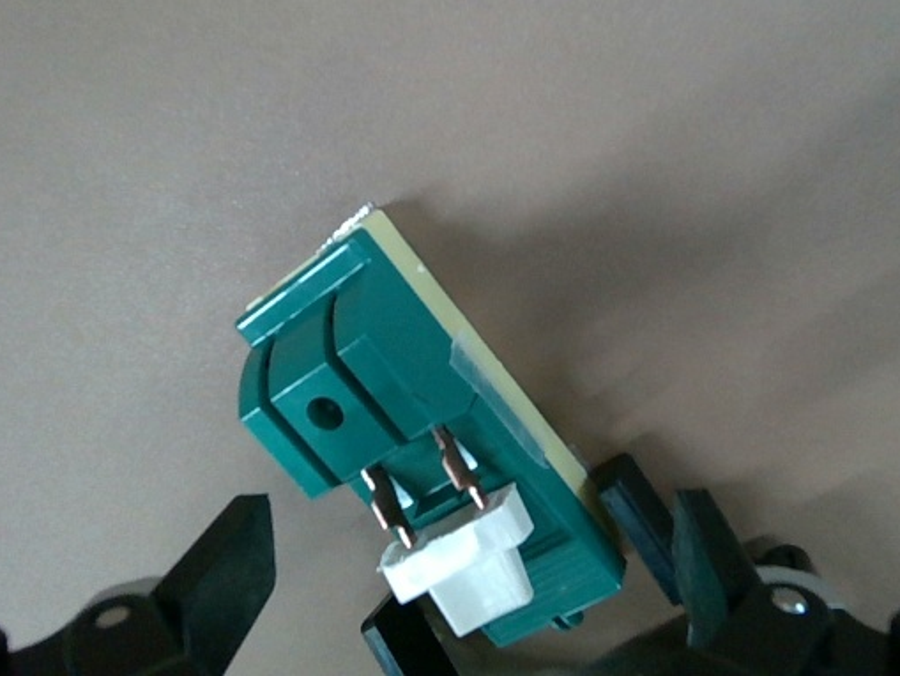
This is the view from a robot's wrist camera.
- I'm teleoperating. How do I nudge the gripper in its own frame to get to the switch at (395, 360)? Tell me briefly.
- The fingertips need to go 18 mm left, 36 mm up and 1 mm back.
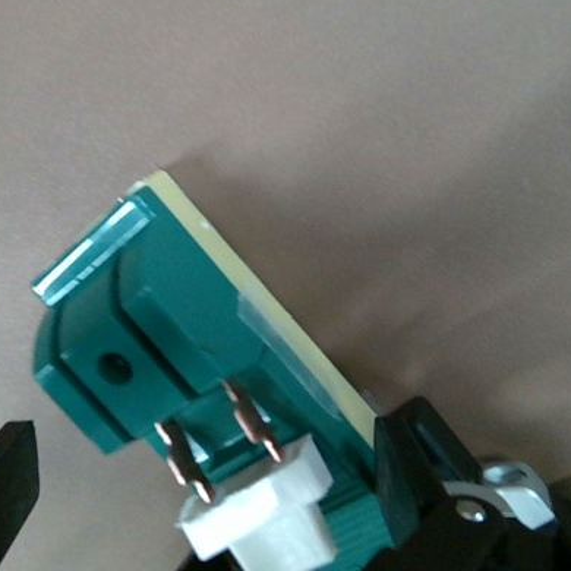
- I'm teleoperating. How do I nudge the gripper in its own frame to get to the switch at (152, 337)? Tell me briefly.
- The fingertips need to go 10 mm left, 37 mm up and 31 mm back.
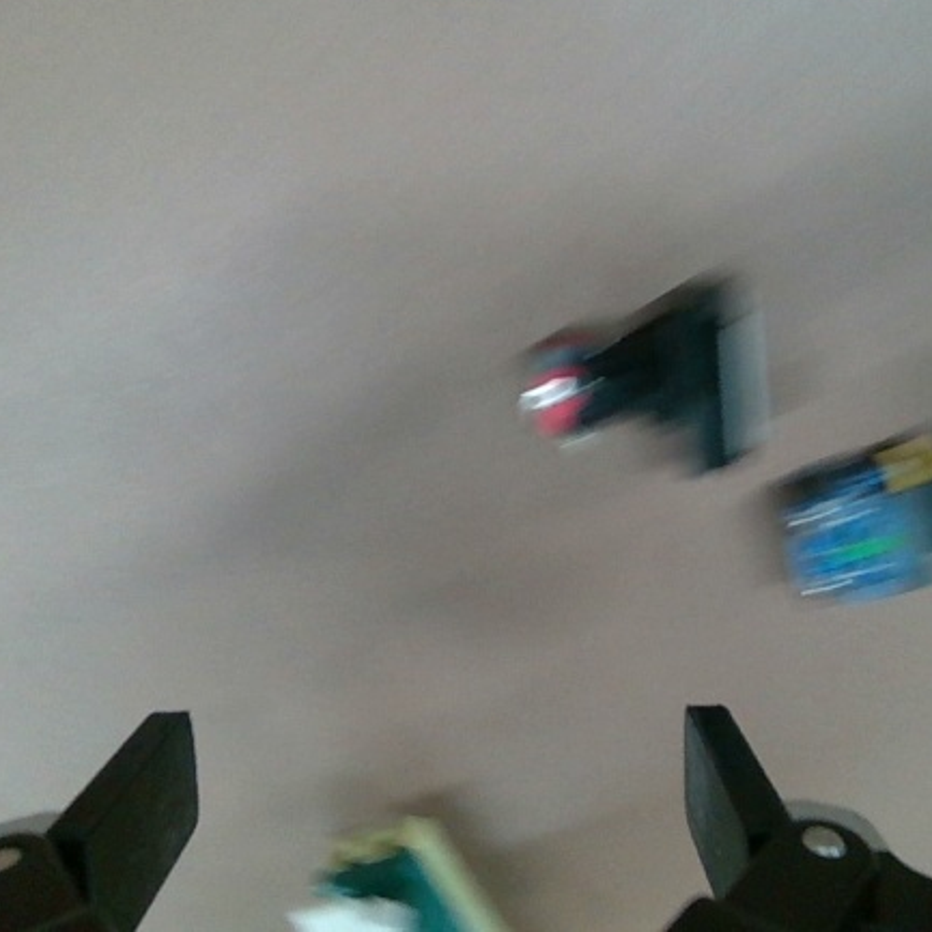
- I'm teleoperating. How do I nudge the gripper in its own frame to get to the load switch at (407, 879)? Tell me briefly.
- The fingertips need to go 22 mm left, 133 mm down and 138 mm forward.
